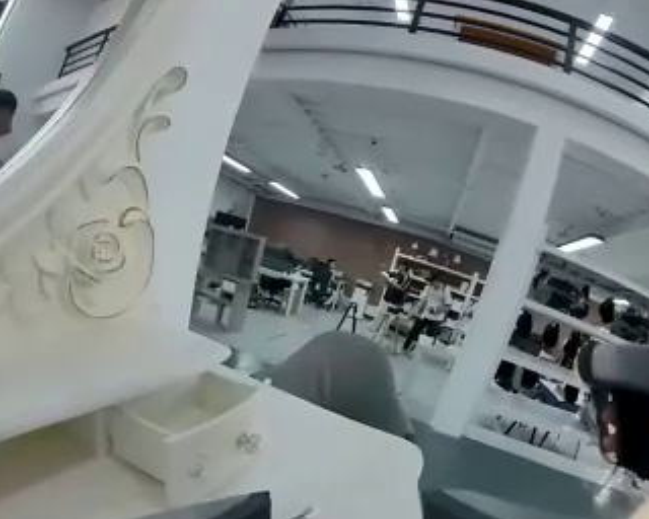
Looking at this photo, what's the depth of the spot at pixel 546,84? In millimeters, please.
Its depth is about 1872mm.
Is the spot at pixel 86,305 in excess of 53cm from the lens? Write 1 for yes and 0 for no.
0
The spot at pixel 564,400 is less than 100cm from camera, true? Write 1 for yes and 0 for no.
0
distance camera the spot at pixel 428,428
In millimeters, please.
Close to 2207mm.
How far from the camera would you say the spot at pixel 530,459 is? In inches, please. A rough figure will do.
Estimated at 79in.
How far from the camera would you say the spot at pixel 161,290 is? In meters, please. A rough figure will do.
It's about 0.46m away.
